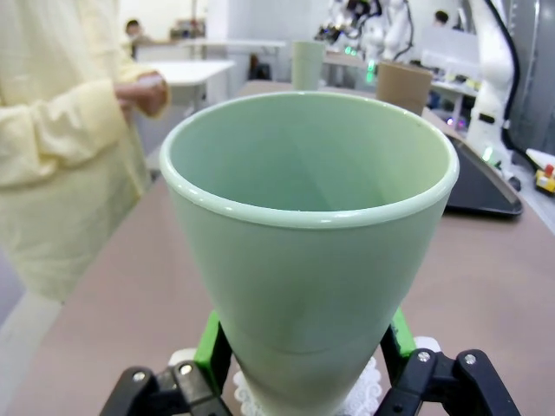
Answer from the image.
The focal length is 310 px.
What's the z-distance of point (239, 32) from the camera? That's 3.925 metres.
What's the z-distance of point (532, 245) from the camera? That's 0.325 metres.
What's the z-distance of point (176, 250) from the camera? That's 0.287 metres.
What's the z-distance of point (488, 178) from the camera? That's 0.484 metres.
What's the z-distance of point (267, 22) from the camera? That's 4.530 metres.
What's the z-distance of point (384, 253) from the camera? That's 0.064 metres.
